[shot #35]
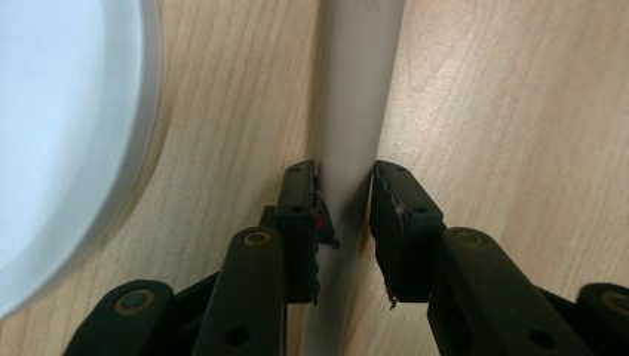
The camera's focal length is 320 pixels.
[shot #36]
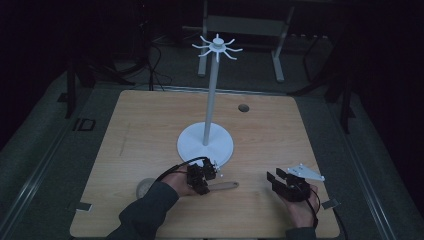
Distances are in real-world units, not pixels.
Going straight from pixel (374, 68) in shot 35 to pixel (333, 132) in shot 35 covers 2 cm.
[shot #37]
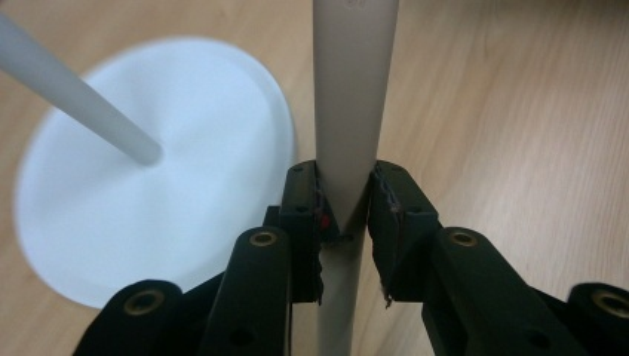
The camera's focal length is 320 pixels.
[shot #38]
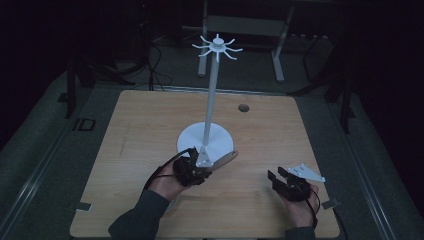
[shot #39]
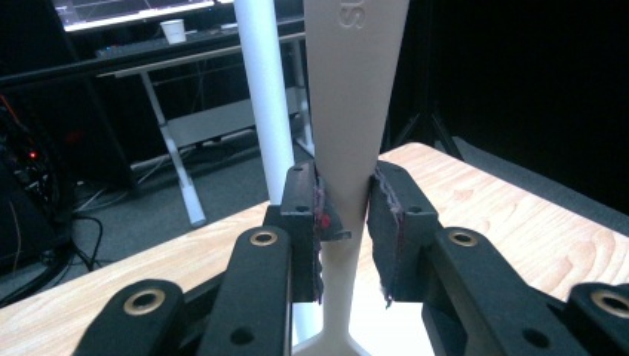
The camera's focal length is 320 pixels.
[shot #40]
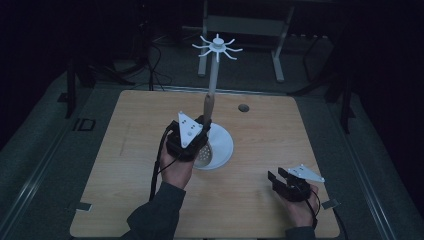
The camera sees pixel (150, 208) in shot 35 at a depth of 11 cm.
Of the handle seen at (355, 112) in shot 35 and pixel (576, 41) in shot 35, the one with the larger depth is pixel (576, 41) in shot 35.
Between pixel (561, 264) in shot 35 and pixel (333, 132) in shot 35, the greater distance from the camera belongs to pixel (561, 264) in shot 35.
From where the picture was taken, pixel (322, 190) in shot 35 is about 9 cm away.
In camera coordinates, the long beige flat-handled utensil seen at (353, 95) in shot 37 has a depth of 8 cm.
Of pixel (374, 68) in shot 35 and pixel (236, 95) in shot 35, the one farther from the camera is pixel (236, 95) in shot 35.
